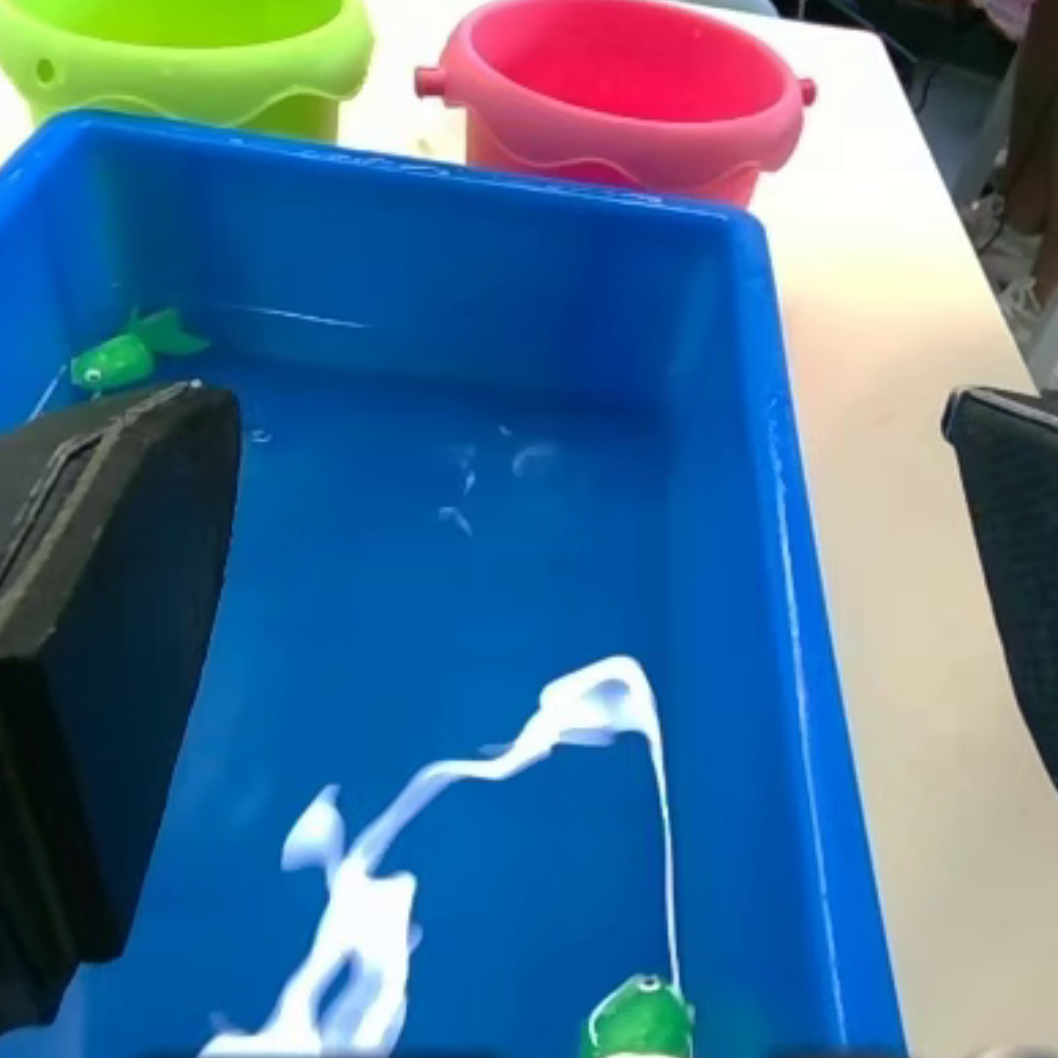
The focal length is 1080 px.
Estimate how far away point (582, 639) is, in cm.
25.9
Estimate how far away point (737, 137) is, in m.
0.316
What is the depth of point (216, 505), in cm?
9.0
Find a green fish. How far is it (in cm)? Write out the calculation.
Pixel: (639, 1018)
Edges: (588, 1021), (691, 1015)
Span in pixels = sqrt((691 - 588)**2 + (1021 - 1015)**2) = 103 px
Actual span ~ 1.8 cm
Distance from the camera = focal length * actual span / span in pixels = 1080 * 1.8 / 103 = 18.9 cm
